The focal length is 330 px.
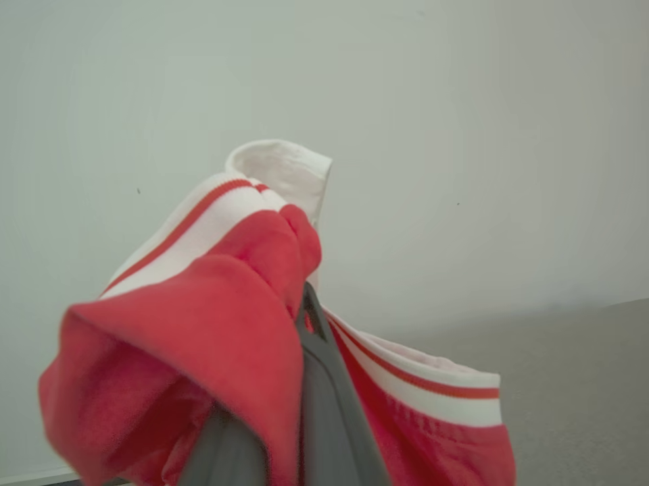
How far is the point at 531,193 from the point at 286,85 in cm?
46.7

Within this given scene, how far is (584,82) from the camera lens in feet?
1.93

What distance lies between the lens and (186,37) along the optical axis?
419mm

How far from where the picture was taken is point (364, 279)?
58.3 cm

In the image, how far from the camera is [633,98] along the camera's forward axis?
24.58 inches

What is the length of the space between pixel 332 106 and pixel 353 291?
0.984ft

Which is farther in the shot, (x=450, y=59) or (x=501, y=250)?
(x=501, y=250)

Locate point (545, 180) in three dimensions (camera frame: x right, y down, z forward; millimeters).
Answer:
(392, -110, 622)

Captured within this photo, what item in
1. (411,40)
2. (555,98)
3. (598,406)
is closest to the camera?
(598,406)

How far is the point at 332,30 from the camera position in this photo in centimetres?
46.3

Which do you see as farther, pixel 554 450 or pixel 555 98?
pixel 555 98

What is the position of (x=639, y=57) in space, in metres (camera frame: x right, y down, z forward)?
(0.545, -0.323, 0.604)

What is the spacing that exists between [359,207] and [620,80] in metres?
0.51

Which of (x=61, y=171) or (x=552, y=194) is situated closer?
(x=61, y=171)

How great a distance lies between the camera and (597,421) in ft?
1.26

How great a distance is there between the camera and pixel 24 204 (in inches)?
16.14

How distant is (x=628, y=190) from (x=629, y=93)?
0.18 meters

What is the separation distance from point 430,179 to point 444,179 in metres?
0.03

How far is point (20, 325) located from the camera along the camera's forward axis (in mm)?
442

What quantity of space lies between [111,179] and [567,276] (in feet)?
2.78

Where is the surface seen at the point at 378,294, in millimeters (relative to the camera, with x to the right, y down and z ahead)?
(97, 94, 600)

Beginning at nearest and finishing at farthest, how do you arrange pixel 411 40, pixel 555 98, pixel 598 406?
pixel 598 406 → pixel 411 40 → pixel 555 98

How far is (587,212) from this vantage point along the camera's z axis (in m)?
0.67
